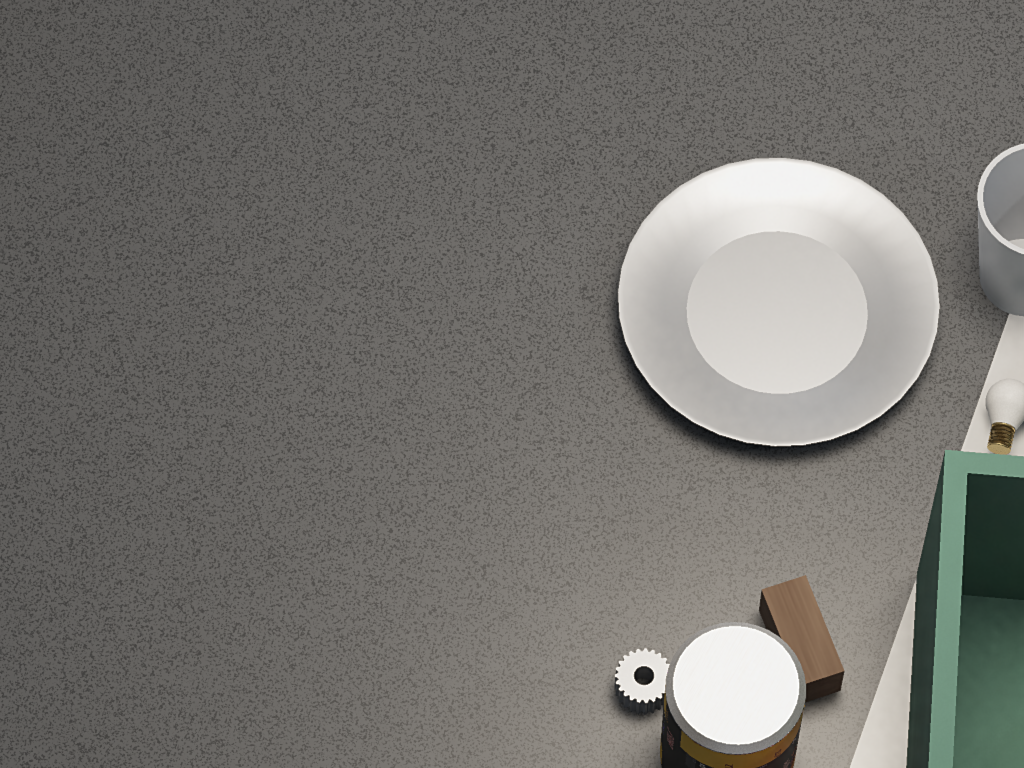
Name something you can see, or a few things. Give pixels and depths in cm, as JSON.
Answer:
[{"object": "gear", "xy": [636, 671], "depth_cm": 218.8}, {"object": "can", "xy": [732, 700], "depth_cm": 207.9}]

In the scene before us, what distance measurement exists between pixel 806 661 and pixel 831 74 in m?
0.39

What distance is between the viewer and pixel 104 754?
86.01 inches

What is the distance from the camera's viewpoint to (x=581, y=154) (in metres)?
2.34

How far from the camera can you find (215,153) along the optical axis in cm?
234.2

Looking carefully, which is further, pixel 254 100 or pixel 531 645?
pixel 254 100

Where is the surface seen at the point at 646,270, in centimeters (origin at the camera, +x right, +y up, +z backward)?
(7.8, 6.5, -229.1)

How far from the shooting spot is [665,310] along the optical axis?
7.502 ft

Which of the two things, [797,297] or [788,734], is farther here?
[797,297]

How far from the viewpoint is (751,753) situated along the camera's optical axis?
207.2 centimetres

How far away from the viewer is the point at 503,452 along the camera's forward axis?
2260mm

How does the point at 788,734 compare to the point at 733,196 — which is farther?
the point at 733,196

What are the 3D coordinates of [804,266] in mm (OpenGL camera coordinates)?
(170, 68, -2304)

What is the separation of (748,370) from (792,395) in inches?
1.16

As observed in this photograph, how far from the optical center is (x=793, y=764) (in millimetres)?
2159

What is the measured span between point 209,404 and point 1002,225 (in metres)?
0.47

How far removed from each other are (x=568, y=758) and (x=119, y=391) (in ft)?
1.11

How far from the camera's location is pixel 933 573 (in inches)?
82.00
